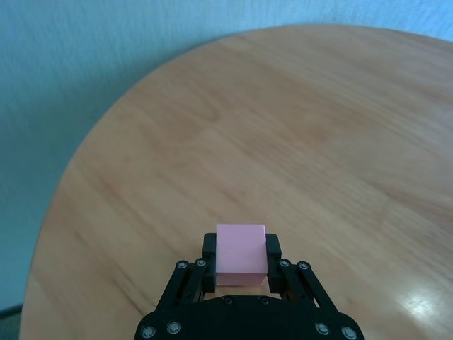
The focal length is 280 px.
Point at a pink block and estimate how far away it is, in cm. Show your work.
Pixel: (241, 258)
Edges: (241, 224), (241, 285)
Apparent span = 285 − 224 = 61 px
Real span ≈ 3.5 cm
Distance = focal length × real span ÷ apparent span = 280 × 3.5 ÷ 61 = 16.1 cm
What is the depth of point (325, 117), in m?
0.283
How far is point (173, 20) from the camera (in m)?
0.341
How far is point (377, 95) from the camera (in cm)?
30.7
